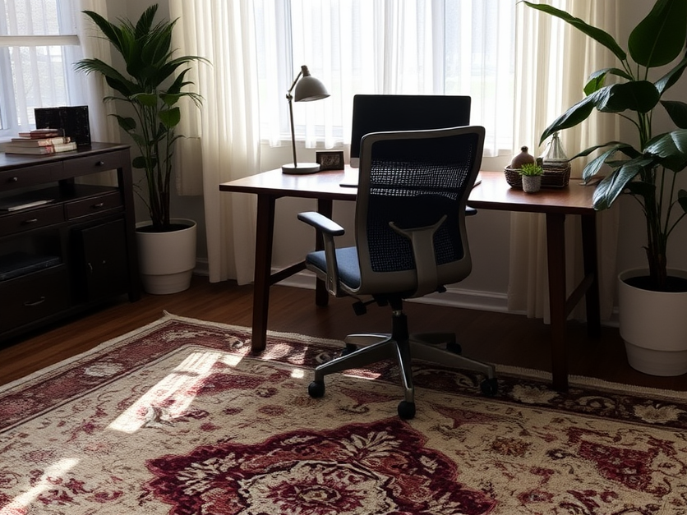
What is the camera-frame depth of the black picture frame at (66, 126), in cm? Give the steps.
Edge pixels: (35, 127), (90, 127)
True span parallel to the image plane ~ 27.9 cm
Span in pixels = 90 - 35 = 55 px
Focal length ~ 860 px
Depth = focal length * true span / span in pixels = 860 * 27.9 / 55 = 436.3 cm
